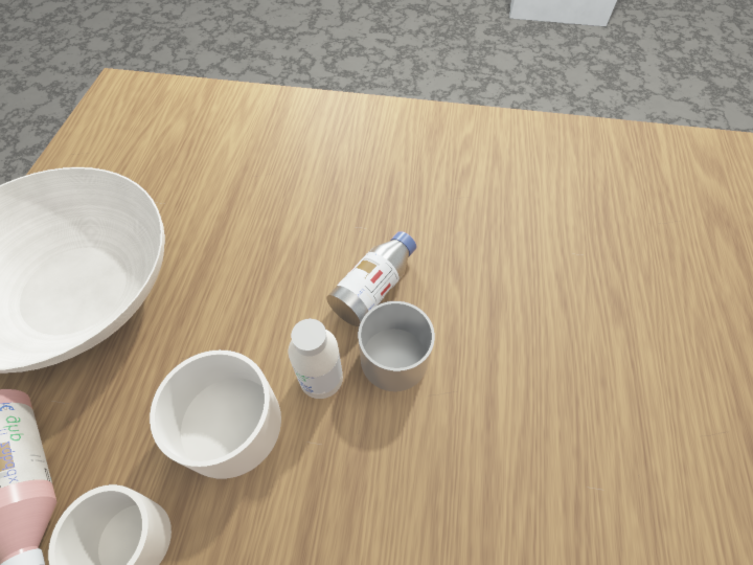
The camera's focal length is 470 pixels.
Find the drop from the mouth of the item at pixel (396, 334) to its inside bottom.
Roughly 0.058 m

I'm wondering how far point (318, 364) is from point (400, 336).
Roughly 0.127 m

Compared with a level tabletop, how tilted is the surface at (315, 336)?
Roughly 0°

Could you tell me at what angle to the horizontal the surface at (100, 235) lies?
Roughly 30°

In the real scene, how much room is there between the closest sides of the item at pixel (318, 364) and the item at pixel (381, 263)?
Roughly 0.044 m

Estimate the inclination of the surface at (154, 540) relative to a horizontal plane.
Roughly 87°

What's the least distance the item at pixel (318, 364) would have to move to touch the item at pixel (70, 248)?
Roughly 0.164 m

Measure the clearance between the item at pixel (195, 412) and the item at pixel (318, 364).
Roughly 0.026 m

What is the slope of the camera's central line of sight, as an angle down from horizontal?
Roughly 59°

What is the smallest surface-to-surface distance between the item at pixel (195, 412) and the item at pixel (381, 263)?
Roughly 0.108 m

